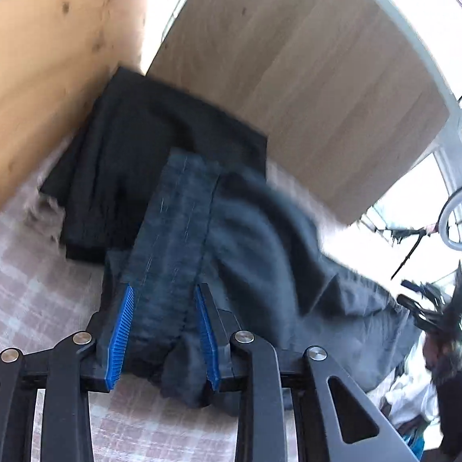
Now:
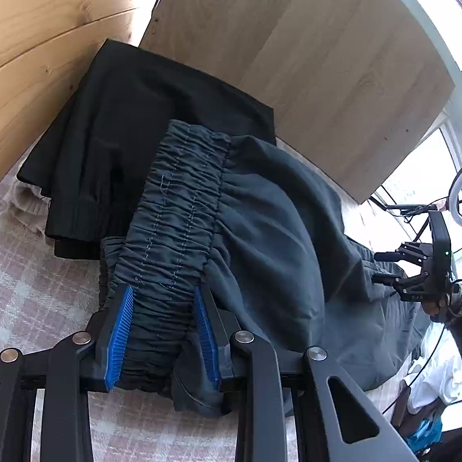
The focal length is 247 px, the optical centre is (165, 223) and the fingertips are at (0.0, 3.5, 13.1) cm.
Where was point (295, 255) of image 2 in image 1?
[272, 273]
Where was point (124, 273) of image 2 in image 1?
[126, 281]
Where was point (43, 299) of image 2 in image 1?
[53, 295]
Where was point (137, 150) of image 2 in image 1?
[140, 173]
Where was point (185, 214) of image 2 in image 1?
[181, 233]
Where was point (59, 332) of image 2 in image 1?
[65, 324]
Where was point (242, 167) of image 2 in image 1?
[229, 196]
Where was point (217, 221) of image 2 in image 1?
[207, 240]
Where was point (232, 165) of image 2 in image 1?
[220, 193]
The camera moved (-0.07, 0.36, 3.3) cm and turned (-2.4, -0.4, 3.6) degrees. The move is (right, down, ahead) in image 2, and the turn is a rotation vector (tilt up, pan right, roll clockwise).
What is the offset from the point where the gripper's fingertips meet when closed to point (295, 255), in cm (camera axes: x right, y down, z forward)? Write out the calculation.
In image 1: (272, 273)
Lens distortion: too large to triangulate
Estimated depth ≈ 12.4 cm
Right of the camera ≈ 7.2 cm
Down from the camera ≈ 1.8 cm
Offset = (right, down, depth) - fingertips = (7.2, 1.8, 12.4) - (0.0, 3.5, 13.1) = (7.2, -1.7, -0.7) cm
Is that point where the fingertips would close? no
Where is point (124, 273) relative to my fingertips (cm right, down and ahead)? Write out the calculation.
In image 1: (126, 281)
Lens distortion: small
Corrected for the turn = (126, 281) rotated by (2.4, 0.4, -3.6) degrees = (131, 272)
Shift in x = 131 - 124 = 7 px, too small to triangulate
Estimated depth ≈ 11.9 cm
Right of the camera ≈ -2.1 cm
Down from the camera ≈ 2.5 cm
Offset = (right, down, depth) - fingertips = (-2.1, 2.5, 11.9) - (0.0, 3.5, 13.1) = (-2.1, -1.0, -1.2) cm
Is that point where the fingertips would close? maybe
